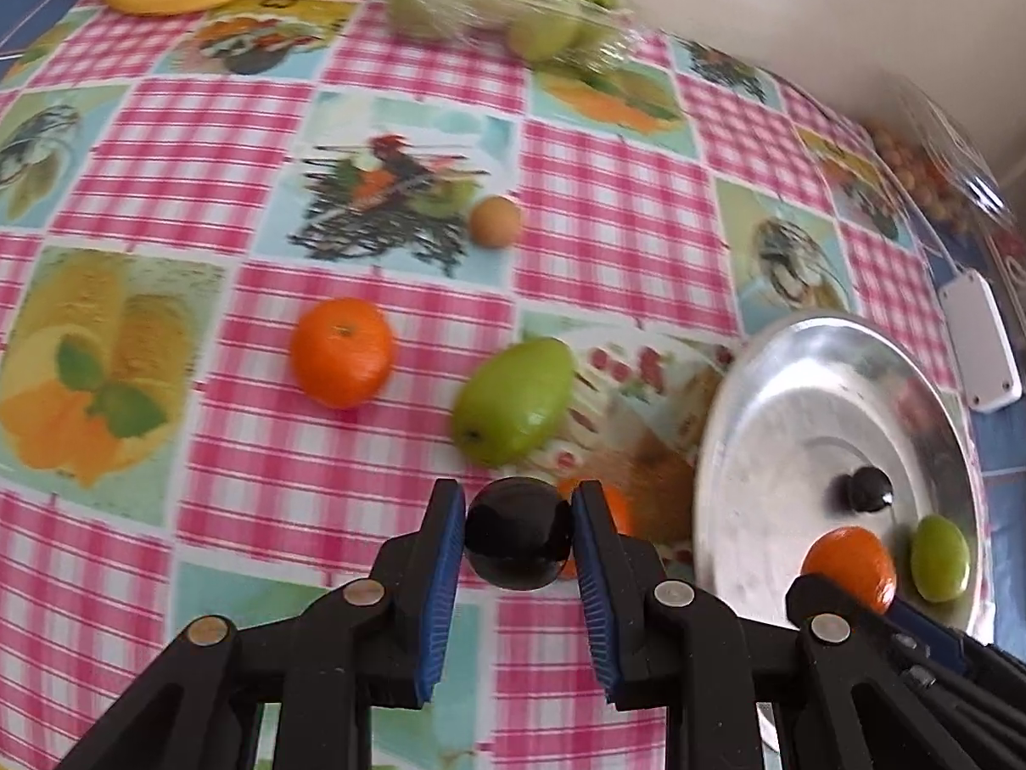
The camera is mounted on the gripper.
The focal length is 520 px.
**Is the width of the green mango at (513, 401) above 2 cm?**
Yes

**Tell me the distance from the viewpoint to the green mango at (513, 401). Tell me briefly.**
The camera is 17.8 cm from the green mango at (513, 401).

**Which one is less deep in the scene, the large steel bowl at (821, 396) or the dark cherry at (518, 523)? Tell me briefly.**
Pretty sure it's the dark cherry.

